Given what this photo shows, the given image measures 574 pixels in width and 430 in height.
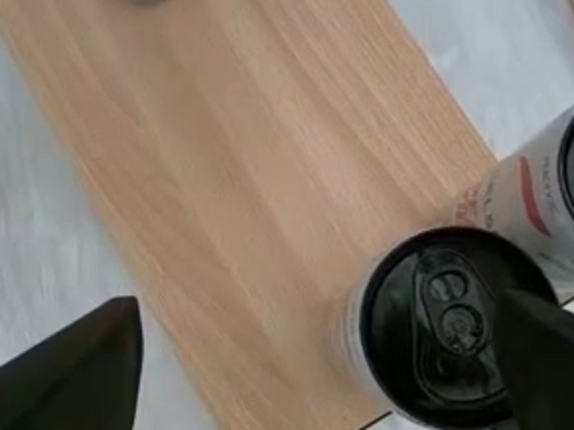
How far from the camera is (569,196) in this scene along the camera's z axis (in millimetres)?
182

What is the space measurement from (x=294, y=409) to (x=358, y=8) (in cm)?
21.7

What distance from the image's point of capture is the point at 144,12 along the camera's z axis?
1.170 ft

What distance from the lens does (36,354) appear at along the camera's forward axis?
7.9 cm

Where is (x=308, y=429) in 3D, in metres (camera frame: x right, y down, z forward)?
(0.010, 0.105, 0.314)

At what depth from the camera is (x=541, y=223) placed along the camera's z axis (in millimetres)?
195

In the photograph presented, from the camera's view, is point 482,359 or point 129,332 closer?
point 129,332

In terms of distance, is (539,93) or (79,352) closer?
(79,352)

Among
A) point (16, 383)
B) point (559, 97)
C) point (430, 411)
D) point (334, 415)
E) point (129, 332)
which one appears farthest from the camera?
point (559, 97)

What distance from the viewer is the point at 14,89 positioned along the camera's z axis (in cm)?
39.4

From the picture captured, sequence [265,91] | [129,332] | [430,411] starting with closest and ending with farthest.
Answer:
1. [129,332]
2. [430,411]
3. [265,91]

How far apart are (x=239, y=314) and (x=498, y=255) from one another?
0.17 metres

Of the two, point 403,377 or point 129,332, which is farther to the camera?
point 403,377

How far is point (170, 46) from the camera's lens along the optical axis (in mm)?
353

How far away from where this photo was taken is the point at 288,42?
35.4 centimetres

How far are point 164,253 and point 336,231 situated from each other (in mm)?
90

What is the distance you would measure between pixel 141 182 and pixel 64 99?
2.54 inches

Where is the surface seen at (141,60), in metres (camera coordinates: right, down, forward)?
(-0.081, -0.085, 0.351)

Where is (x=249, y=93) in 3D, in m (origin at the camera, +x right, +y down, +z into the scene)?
(-0.021, -0.065, 0.348)

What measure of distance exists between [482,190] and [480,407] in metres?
0.10

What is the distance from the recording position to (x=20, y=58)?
351 mm

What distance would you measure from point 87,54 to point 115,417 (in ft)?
0.98

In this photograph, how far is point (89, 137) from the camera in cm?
34.2
